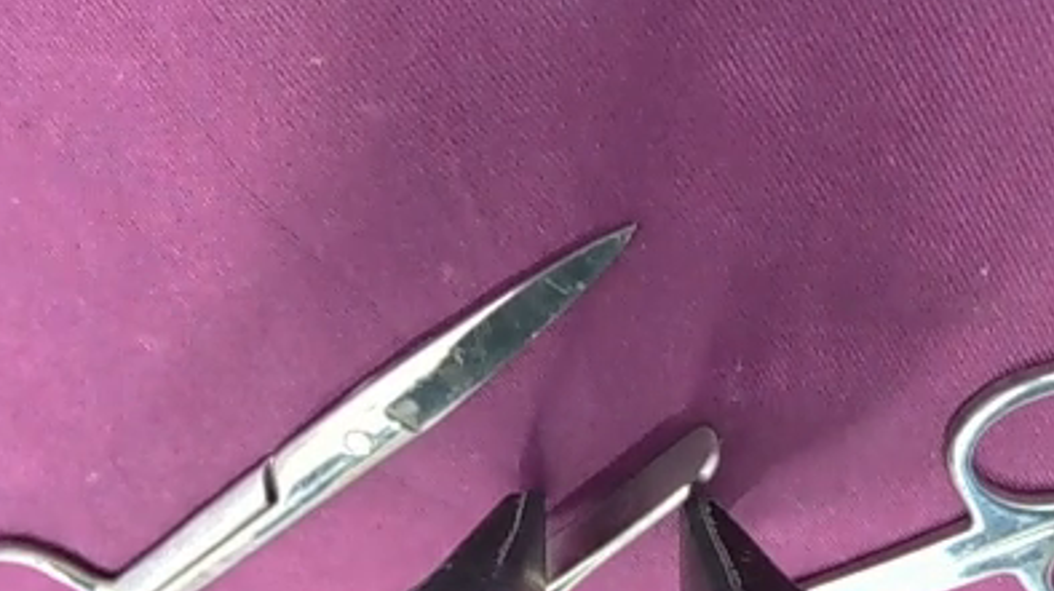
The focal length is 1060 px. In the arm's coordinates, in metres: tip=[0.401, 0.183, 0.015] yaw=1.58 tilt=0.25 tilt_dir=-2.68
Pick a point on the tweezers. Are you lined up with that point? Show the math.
Tweezers: at (640, 496)
Going straight down, the gripper lands at: (610, 522)
Gap right in the image: about 0.004 m
Gap up in the image: about 0.006 m
Image right, in the arm's axes = (cos(yaw), sin(yaw)) = (cos(1.58), sin(1.58)) = (-0.009, 1.000)
Image up, in the arm's axes = (-sin(yaw), cos(yaw)) = (-1.000, -0.009)
Move = gap right * image right + gap up * image up = 0.004 * (-0.009, 1.000) + 0.006 * (-1.000, -0.009) = (-0.006, 0.004) m
Target = tip + move = (0.401, 0.183) + (-0.006, 0.004) = (0.395, 0.187) m
Distance to move = sqrt((-0.006)^2 + 0.004^2) = 0.007 m
Lined up (within 0.02 m)? 0.007 < 0.02, so yes
